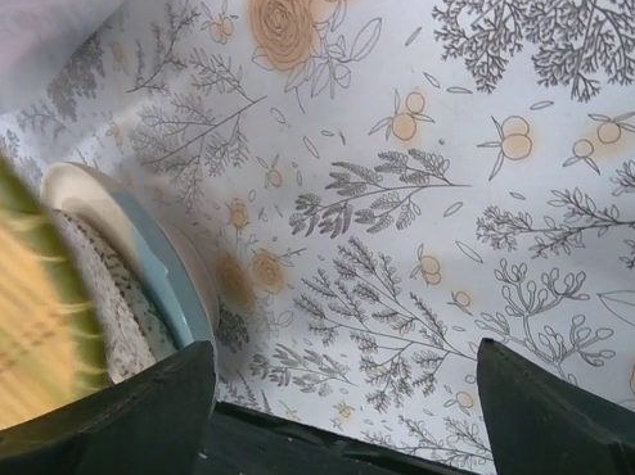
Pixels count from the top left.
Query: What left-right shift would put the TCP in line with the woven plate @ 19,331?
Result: left by 0.079m
